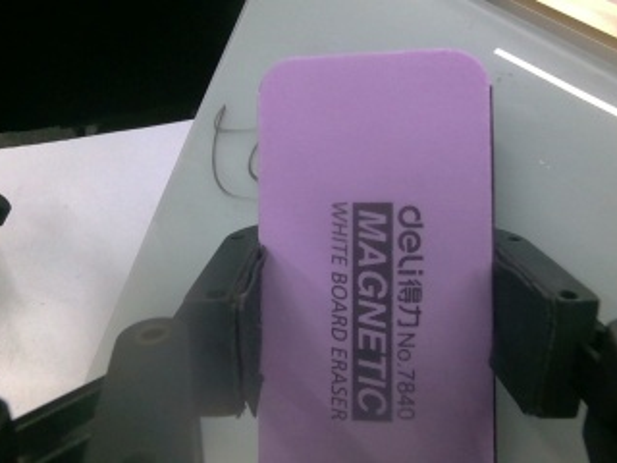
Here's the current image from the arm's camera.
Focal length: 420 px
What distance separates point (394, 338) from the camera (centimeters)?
8.6 centimeters
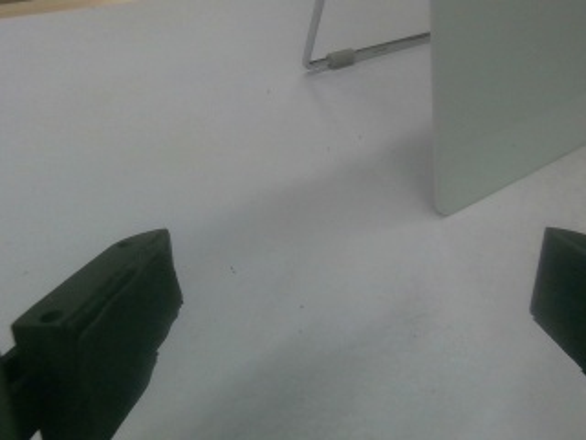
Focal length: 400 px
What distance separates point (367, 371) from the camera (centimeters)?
13.4 centimeters
